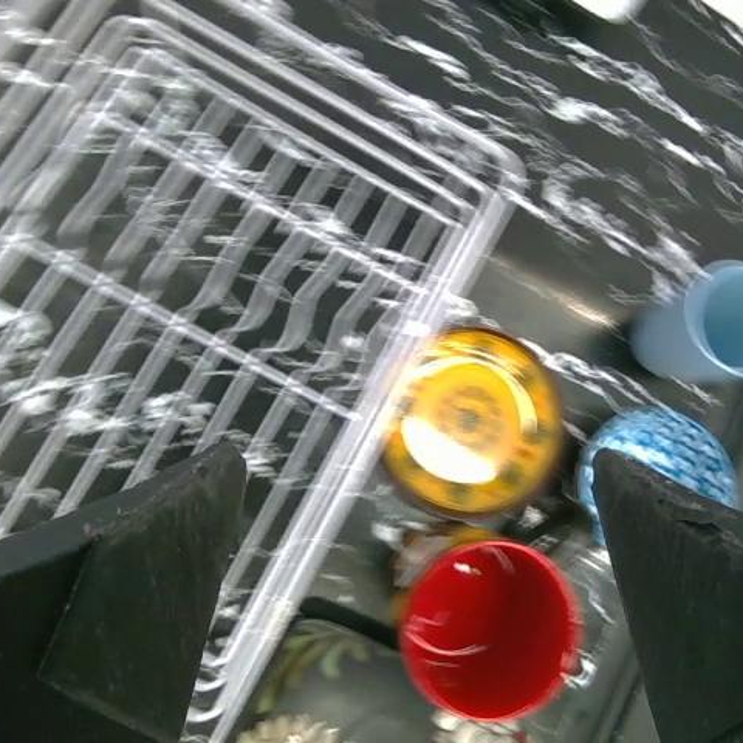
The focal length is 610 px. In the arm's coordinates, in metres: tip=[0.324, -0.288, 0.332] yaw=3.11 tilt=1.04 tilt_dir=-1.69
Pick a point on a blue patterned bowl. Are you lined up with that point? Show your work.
Blue patterned bowl: at (658, 437)
Where the gripper would land, going straight down: (354, 470)
Gap right in the picture ≈ 0.220 m
Gap up in the picture ≈ 0.028 m
Picture right, in the arm's axes = (cos(yaw), sin(yaw)) = (cos(3.11), sin(3.11)) = (-1.000, 0.032)
Picture up, in the arm's axes = (-sin(yaw), cos(yaw)) = (-0.032, -1.000)
Move = gap right × picture right + gap up × picture up = 0.220 × (-1.000, 0.032) + 0.028 × (-0.032, -1.000) = (-0.221, -0.021) m
Goal = tip + move = (0.324, -0.288) + (-0.221, -0.021) = (0.103, -0.309) m
Distance to move = √((-0.221)² + (-0.021)²) = 0.222 m
Lined up (within 0.02 m)? 0.222 ≥ 0.02, so no
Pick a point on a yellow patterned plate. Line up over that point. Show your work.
Yellow patterned plate: at (475, 437)
Where the gripper would land, going straight down: (354, 470)
Gap right in the picture ≈ 0.093 m
Gap up in the picture ≈ 0.028 m
Picture right, in the arm's axes = (cos(yaw), sin(yaw)) = (cos(3.11), sin(3.11)) = (-1.000, 0.032)
Picture up, in the arm's axes = (-sin(yaw), cos(yaw)) = (-0.032, -1.000)
Move = gap right × picture right + gap up × picture up = 0.093 × (-1.000, 0.032) + 0.028 × (-0.032, -1.000) = (-0.094, -0.025) m
Goal = tip + move = (0.324, -0.288) + (-0.094, -0.025) = (0.230, -0.313) m
Distance to move = √((-0.094)² + (-0.025)²) = 0.097 m
Lined up already (within 0.02 m)? 0.097 ≥ 0.02, so no
